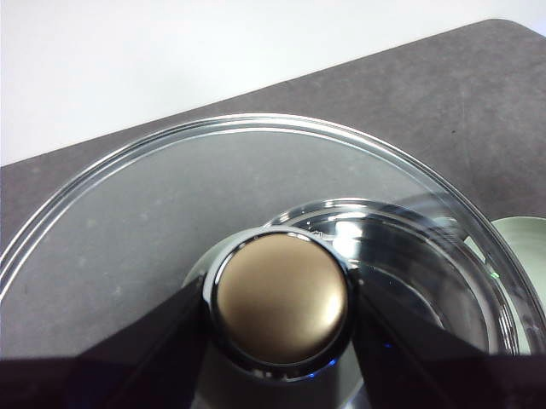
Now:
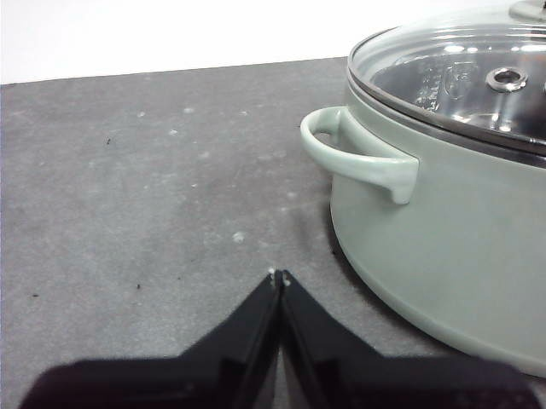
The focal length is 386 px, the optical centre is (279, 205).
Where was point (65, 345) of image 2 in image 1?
out of view
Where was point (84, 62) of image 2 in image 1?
out of view
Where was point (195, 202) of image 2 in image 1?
hidden
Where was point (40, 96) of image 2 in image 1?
out of view
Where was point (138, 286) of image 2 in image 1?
out of view
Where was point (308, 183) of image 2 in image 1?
hidden
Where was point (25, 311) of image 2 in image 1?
out of view
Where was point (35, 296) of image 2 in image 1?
out of view
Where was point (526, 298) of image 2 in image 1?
out of view
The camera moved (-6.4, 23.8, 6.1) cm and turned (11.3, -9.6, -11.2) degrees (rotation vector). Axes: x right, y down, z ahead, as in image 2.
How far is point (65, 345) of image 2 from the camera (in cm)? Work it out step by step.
In image 1: out of view, so can't triangulate
Depth ≈ 24.5 cm
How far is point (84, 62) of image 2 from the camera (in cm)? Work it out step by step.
In image 1: out of view, so can't triangulate
Depth ≈ 67.5 cm
